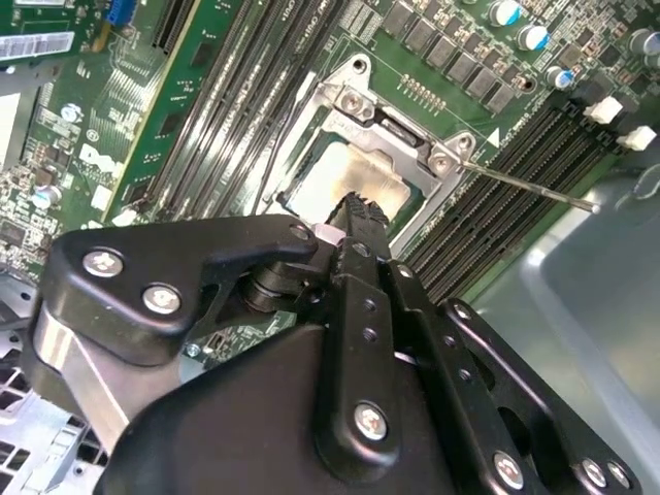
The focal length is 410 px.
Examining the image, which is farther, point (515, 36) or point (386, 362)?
point (515, 36)

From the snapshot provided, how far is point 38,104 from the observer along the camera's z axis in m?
0.173

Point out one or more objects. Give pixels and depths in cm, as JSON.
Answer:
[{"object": "thin locking lever", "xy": [526, 185], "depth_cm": 18.3}]

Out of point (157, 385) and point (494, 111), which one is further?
point (494, 111)

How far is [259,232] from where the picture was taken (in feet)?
0.341

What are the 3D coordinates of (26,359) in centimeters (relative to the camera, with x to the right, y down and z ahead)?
(-5.8, 2.2, 7.7)

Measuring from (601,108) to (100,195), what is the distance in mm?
217

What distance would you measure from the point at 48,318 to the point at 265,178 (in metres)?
0.126

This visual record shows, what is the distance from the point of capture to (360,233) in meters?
0.140

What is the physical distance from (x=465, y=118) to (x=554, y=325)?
0.311 ft

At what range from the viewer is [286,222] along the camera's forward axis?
11.7cm

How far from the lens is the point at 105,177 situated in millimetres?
189

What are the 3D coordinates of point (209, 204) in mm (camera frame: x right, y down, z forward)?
(-56, -19, 192)

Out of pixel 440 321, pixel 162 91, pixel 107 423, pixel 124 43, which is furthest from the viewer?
pixel 124 43

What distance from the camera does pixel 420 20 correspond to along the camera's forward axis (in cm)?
15.0

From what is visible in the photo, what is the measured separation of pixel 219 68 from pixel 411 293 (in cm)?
11.6

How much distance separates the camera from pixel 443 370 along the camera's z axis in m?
0.082

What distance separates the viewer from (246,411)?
0.062m
